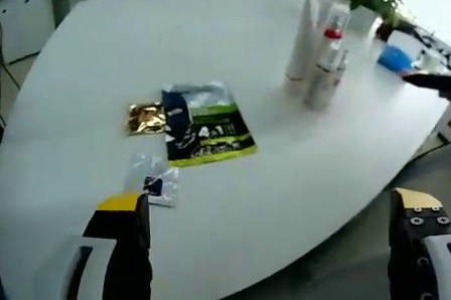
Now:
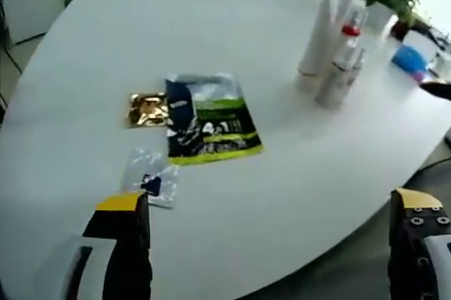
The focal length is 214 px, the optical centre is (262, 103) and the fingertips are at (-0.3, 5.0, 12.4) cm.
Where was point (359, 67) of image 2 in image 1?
[344, 68]
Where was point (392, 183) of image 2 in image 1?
[382, 179]
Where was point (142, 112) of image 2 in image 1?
[141, 121]
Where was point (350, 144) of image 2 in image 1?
[339, 142]
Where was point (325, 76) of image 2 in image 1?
[311, 78]
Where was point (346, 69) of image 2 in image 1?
[331, 71]
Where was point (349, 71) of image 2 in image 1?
[334, 73]
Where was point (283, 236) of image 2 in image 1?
[279, 230]
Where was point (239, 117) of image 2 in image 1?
[233, 121]
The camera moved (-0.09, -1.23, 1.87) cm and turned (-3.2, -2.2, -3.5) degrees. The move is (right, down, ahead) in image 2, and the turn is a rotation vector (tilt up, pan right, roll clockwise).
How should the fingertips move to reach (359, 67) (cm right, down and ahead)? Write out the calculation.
Same point in image 1: (344, 68)
Lens distortion: small
Without the rotation = (344, 68) rotated by (3.2, 2.2, 3.5) degrees = (357, 60)
Shift in y = 60 - 67 = -7 px, too small to triangulate
Depth: about 31.4 cm
Right of the camera: about 15.6 cm
Down from the camera: about -5.7 cm
Offset = (right, down, depth) - fingertips = (15.6, -5.7, 31.4) - (-0.3, 5.0, 12.4) = (15.9, -10.7, 19.0) cm
Between the fingers? no
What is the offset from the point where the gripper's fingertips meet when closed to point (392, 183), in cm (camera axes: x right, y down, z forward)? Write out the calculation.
Same point in image 1: (382, 179)
Lens distortion: too large to triangulate
Depth: about 26.7 cm
Right of the camera: about 19.9 cm
Down from the camera: about 12.3 cm
Offset = (right, down, depth) - fingertips = (19.9, 12.3, 26.7) - (-0.3, 5.0, 12.4) = (20.2, 7.3, 14.3) cm
Between the fingers? no
